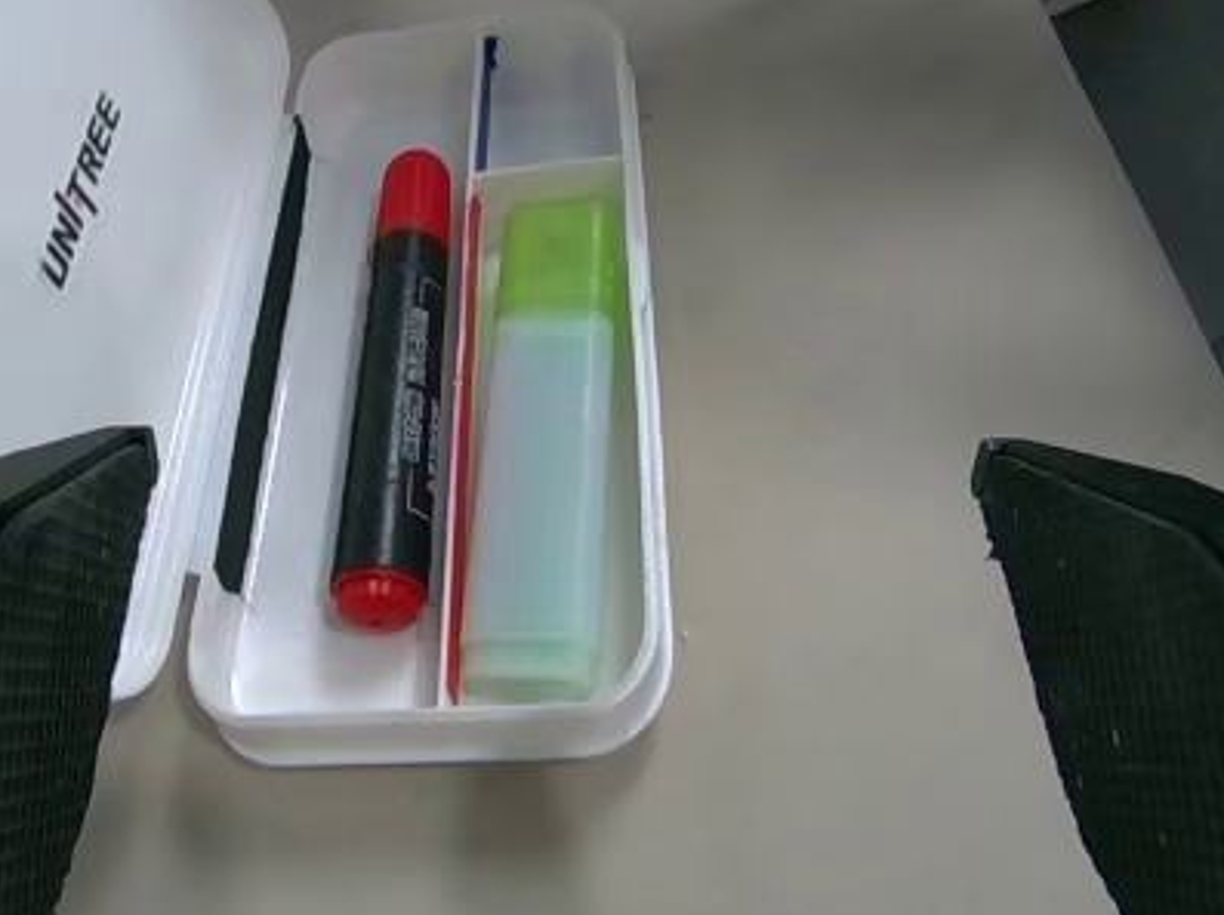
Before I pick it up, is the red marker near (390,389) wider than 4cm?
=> No
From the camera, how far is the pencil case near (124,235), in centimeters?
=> 21cm
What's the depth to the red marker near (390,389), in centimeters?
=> 22cm
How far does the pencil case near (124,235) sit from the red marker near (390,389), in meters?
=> 0.05m
